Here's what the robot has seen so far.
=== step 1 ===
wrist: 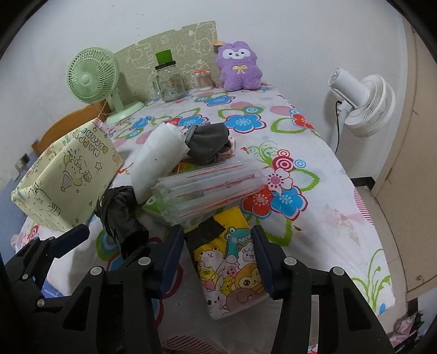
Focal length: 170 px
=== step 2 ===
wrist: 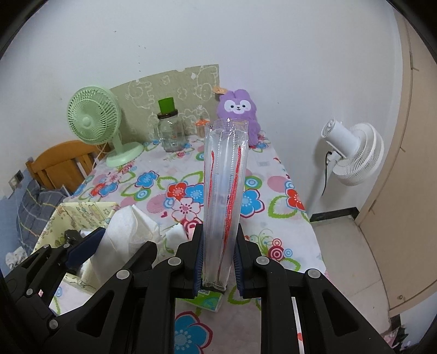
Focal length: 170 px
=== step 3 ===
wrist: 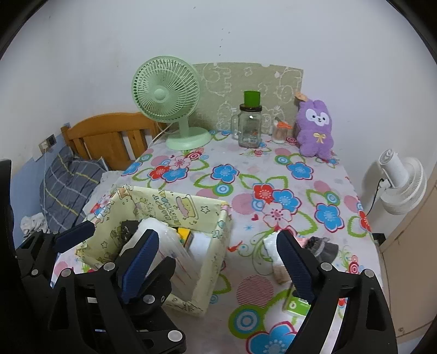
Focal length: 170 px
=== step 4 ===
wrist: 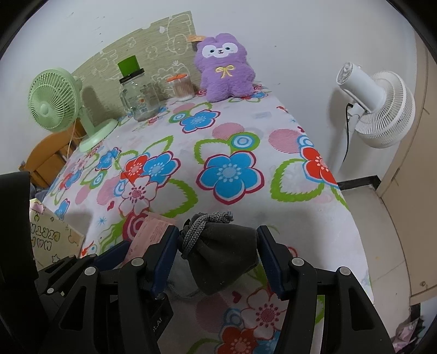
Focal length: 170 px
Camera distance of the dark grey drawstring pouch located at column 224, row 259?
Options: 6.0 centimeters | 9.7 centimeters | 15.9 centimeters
9.7 centimeters
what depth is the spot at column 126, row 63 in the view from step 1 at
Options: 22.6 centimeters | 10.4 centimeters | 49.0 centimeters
49.0 centimeters
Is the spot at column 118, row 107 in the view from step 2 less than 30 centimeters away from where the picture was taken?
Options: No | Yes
No
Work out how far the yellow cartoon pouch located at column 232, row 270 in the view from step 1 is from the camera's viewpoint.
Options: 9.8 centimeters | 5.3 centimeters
9.8 centimeters
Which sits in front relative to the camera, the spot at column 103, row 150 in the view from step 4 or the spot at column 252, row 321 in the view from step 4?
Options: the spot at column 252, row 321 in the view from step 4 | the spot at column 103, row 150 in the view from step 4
the spot at column 252, row 321 in the view from step 4
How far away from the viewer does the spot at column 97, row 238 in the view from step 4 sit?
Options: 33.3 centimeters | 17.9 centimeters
17.9 centimeters
